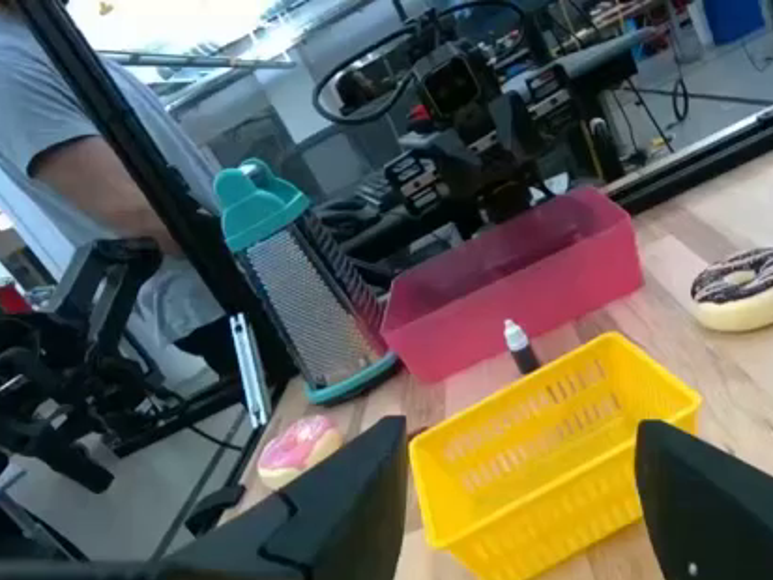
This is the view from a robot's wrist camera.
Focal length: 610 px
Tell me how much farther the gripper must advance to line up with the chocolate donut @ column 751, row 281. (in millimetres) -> about 316 millimetres
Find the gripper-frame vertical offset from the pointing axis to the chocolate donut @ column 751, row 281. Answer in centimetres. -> 5.4 centimetres down
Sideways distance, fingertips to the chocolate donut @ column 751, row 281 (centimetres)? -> 18.8 centimetres to the right
